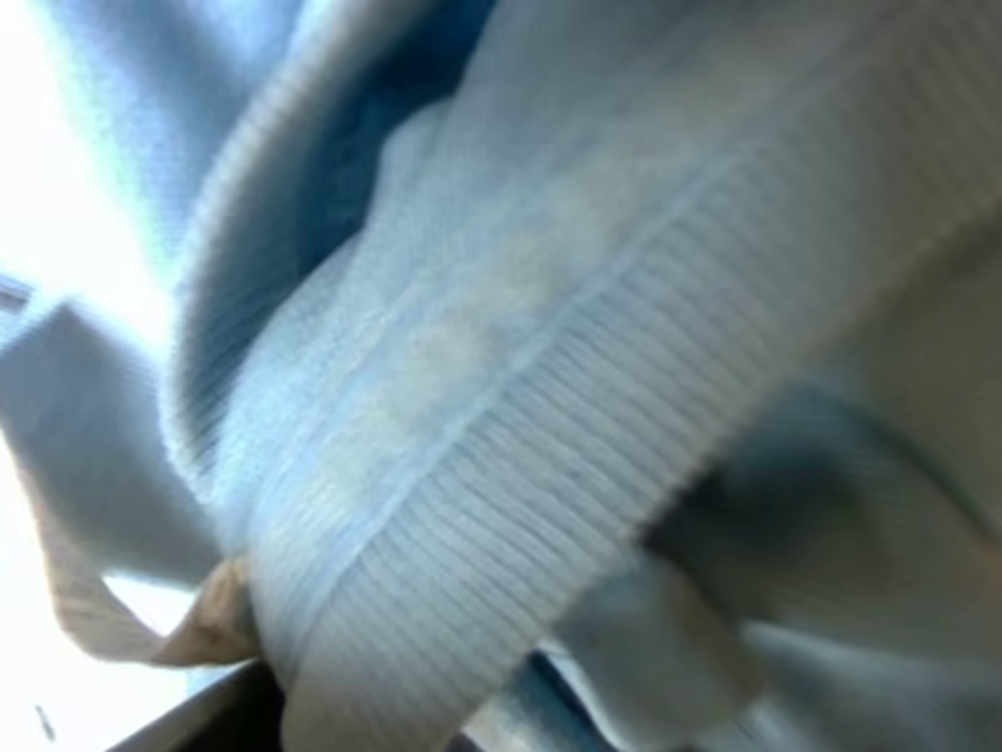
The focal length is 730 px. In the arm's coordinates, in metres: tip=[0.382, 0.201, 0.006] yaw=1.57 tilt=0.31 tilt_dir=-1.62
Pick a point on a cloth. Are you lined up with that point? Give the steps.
Cloth: at (647, 406)
Going straight down, the gripper lands at: (611, 670)
Error right in the image ≈ 0.009 m
Error up in the image ≈ 0.047 m
Image right, in the arm's axes = (cos(yaw), sin(yaw)) = (cos(1.57), sin(1.57)) = (0.001, 1.000)
Image up, in the arm's axes = (-sin(yaw), cos(yaw)) = (-1.000, 0.001)
Move = error right · image right + error up · image up = 0.009 · (0.001, 1.000) + 0.047 · (-1.000, 0.001) = (-0.047, 0.009) m
New position = tip + move = (0.382, 0.201) + (-0.047, 0.009) = (0.335, 0.210) m
Distance to move = √((-0.047)² + 0.009²) = 0.048 m
Lined up (within 0.02 m)? 0.048 ≥ 0.02, so no
